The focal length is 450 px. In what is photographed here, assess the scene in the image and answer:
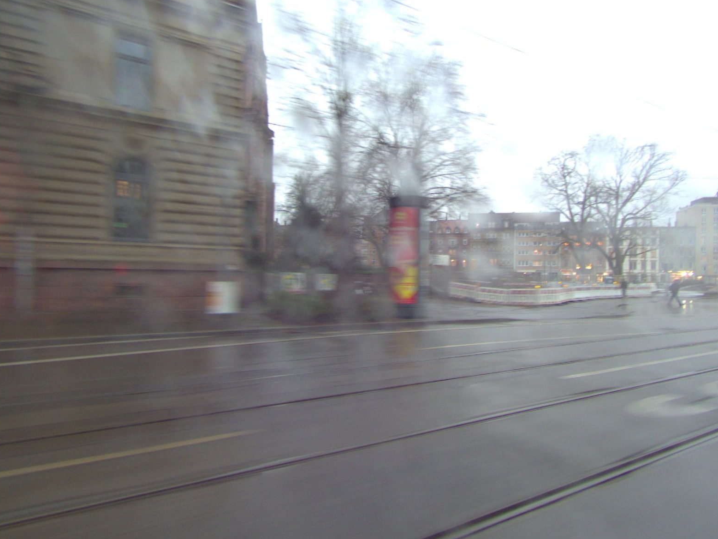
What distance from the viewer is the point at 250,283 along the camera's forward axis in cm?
2243

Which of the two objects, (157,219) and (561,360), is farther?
(157,219)

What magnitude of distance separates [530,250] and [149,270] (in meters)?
22.9

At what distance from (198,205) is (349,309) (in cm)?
757

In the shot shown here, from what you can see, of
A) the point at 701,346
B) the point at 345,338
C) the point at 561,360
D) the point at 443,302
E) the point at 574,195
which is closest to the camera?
the point at 561,360

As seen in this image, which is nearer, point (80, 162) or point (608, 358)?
point (608, 358)

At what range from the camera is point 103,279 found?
16119 millimetres

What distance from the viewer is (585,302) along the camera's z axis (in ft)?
120

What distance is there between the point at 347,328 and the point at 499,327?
63.1 feet

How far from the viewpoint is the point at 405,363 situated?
646 inches

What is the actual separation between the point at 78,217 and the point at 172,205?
3.14 m

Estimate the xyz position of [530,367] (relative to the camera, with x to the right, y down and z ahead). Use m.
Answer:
(2.92, 1.60, 7.73)

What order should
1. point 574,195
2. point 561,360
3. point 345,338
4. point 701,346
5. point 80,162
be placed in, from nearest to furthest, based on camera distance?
1. point 561,360
2. point 701,346
3. point 345,338
4. point 80,162
5. point 574,195

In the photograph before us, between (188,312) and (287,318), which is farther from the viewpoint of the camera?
(188,312)

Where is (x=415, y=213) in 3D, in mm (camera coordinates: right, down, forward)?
(2081, -1979, 16751)

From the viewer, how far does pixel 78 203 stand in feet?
51.9

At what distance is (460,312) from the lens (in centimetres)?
3217

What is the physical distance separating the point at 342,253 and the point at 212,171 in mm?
6976

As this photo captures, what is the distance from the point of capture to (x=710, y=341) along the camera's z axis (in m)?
11.2

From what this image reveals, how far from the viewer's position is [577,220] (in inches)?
2449

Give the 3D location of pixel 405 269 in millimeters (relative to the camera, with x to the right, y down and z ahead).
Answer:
(1719, -3, 16756)

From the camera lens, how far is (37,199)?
15.2m

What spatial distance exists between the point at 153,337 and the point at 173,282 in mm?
6521
